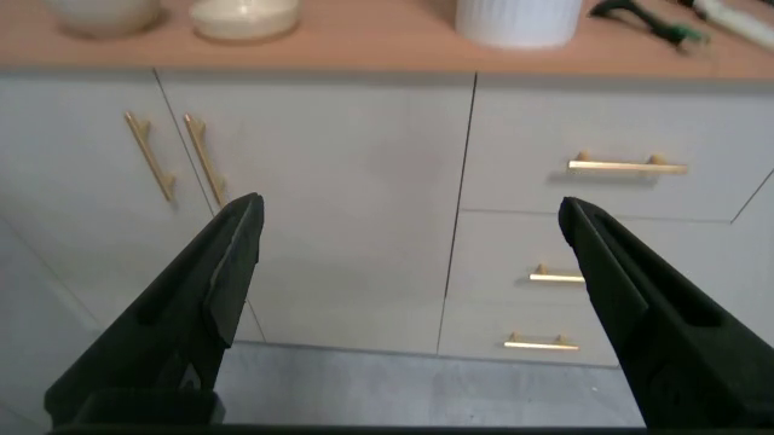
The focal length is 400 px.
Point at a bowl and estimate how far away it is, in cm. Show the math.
Location: (230, 19)
Opposite edges: (192, 20), (298, 20)
Apparent size = 298 - 192 = 106 px
True size ≈ 11.8 cm
Depth = focal length * true size / apparent size = 400 * 11.8 / 106 = 44.5 cm
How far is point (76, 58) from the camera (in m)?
0.444
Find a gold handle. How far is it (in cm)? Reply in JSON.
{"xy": [138, 126], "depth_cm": 51.0}
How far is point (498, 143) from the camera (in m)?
0.504
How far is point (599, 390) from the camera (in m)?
0.890
